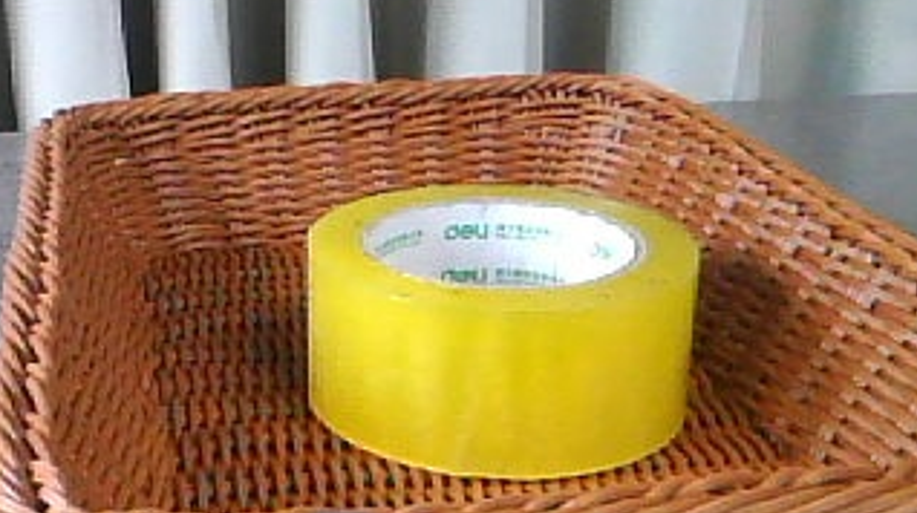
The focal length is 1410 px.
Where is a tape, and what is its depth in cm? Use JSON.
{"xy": [506, 338], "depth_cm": 35.9}
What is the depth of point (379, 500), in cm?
36.4
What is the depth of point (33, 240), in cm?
40.0
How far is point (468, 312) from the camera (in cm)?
36.0
